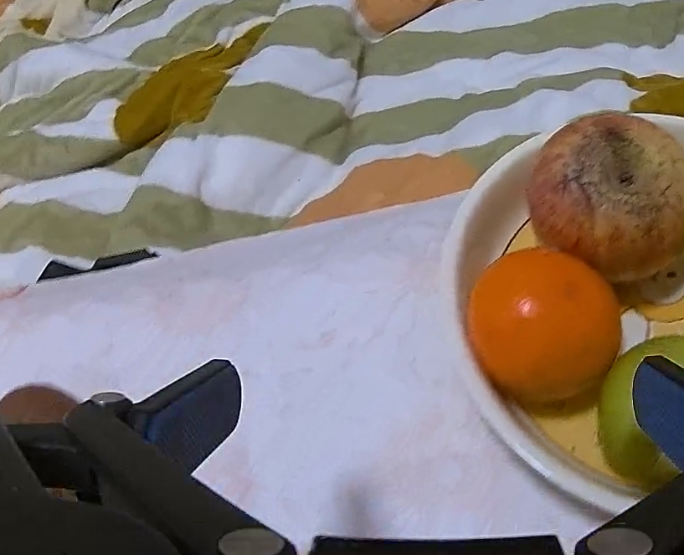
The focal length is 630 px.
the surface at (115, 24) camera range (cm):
83.3
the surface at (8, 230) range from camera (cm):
61.0
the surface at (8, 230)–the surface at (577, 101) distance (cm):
59.6
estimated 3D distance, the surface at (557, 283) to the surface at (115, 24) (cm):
83.9
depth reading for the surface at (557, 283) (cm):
20.8
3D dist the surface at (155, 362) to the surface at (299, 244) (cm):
9.6
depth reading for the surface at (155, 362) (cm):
27.7
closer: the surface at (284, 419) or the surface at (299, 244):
surface at (284, 419)
